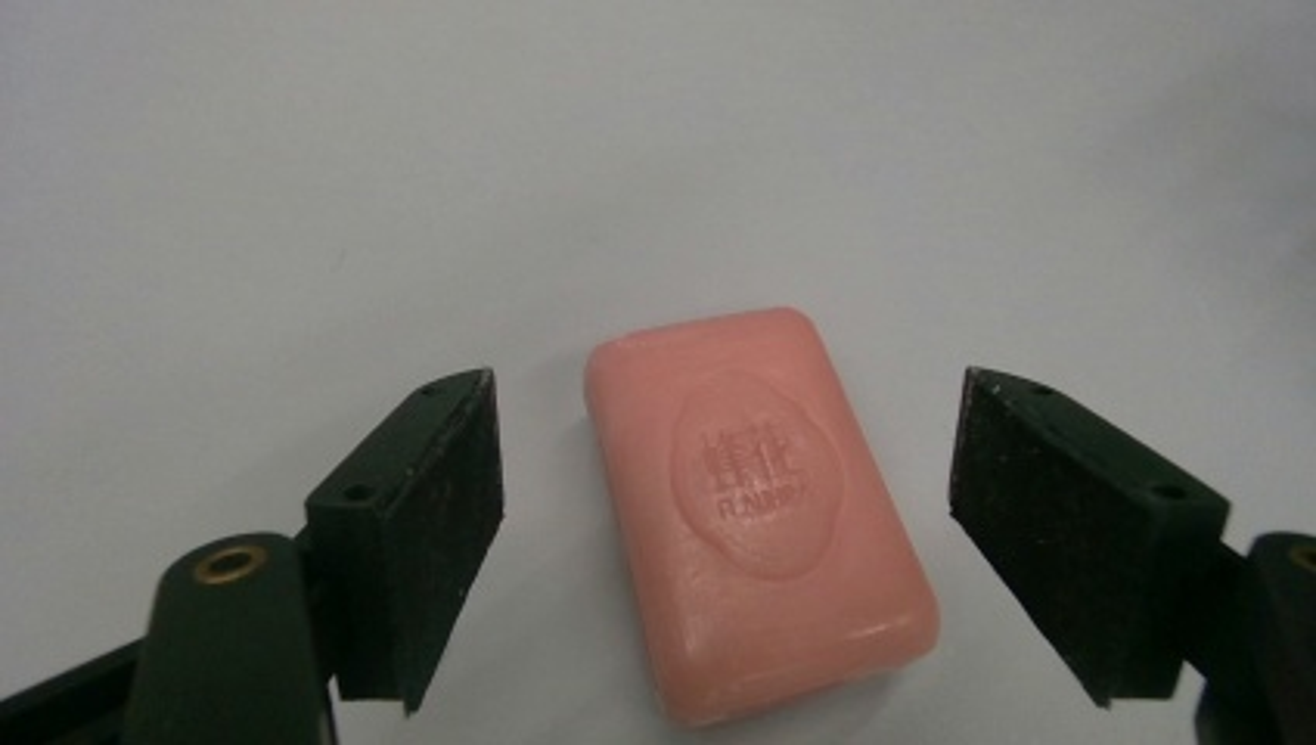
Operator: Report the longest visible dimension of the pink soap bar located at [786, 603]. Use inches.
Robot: 2.9 inches
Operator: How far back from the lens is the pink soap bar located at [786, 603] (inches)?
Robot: 4.6 inches
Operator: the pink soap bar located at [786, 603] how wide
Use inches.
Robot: 2.0 inches
